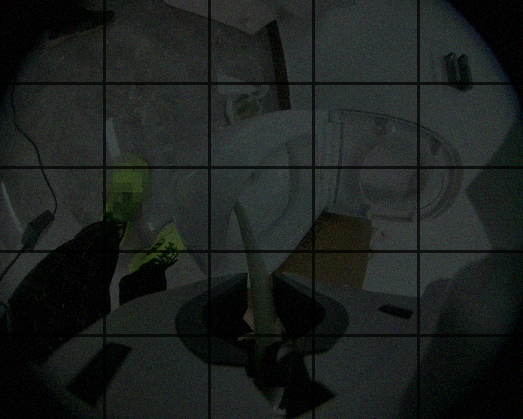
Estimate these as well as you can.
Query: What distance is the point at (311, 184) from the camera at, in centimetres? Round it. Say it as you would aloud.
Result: forty-two centimetres
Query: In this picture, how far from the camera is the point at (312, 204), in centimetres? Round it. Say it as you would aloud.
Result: forty-three centimetres
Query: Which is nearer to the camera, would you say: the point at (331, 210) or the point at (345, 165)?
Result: the point at (345, 165)
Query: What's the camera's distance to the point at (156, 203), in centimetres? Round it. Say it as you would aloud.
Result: forty-one centimetres
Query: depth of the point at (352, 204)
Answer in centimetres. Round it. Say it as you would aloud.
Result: forty-three centimetres
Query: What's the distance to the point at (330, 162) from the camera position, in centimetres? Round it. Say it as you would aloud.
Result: thirty-seven centimetres
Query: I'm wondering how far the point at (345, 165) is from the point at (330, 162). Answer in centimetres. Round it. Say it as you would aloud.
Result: six centimetres
